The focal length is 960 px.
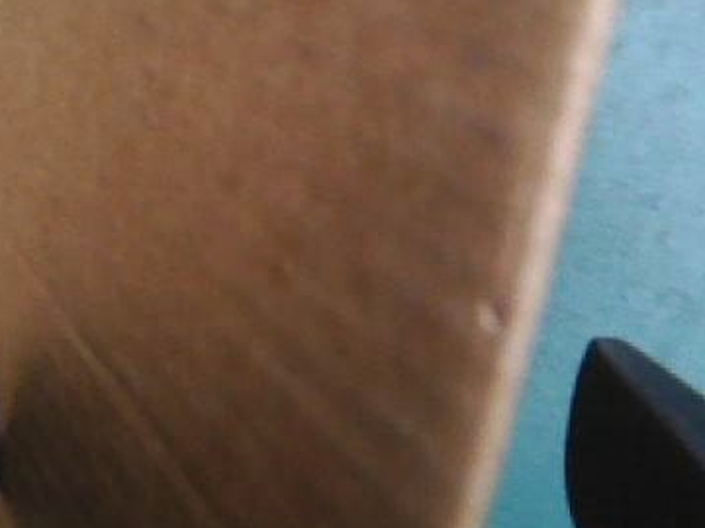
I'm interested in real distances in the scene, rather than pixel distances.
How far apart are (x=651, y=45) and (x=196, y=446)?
0.108 m

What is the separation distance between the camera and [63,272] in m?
0.124

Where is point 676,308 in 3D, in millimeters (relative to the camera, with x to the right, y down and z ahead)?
(56, 7, 178)

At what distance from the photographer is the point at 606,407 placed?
0.114m

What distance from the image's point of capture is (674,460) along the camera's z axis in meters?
0.100

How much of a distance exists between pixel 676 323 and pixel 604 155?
3.3 centimetres

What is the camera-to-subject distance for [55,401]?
0.410ft

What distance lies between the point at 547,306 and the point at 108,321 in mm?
89

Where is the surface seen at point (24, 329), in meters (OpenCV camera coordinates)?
(-0.046, 0.009, 0.134)

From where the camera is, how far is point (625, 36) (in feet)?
0.542

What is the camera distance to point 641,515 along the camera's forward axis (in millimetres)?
108

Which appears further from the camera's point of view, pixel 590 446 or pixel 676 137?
pixel 676 137

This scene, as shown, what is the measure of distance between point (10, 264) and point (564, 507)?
0.359 ft

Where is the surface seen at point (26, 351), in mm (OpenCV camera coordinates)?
(-45, 12, 133)

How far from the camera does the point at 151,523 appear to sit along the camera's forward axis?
10.7cm

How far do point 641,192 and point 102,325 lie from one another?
0.100 metres

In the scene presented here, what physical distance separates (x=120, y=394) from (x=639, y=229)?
100 millimetres

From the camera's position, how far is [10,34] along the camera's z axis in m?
0.141

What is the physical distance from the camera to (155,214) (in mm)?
106

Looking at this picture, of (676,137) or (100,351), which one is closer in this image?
(100,351)

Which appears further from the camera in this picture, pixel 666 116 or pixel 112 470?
pixel 666 116
